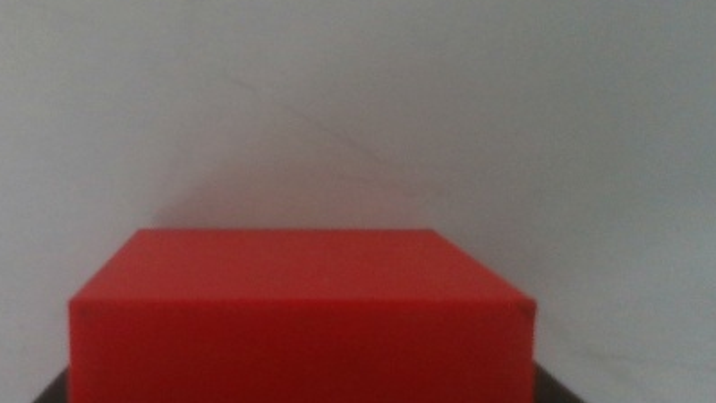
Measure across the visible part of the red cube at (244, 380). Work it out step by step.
Physical size ≈ 5.4 cm
Edges: (70, 380), (530, 380)
Apparent size = 530 − 70 = 460 px
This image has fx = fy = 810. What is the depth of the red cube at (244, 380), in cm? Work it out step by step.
Depth = focal length × physical size / apparent size = 810 × 5.4 / 460 = 9.5 cm
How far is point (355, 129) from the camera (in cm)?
13.9
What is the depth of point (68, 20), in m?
0.14
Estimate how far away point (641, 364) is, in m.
0.14
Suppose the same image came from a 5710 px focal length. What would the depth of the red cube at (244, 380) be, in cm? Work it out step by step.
Depth = focal length × physical size / apparent size = 5710 × 5.4 / 460 = 67.0 cm
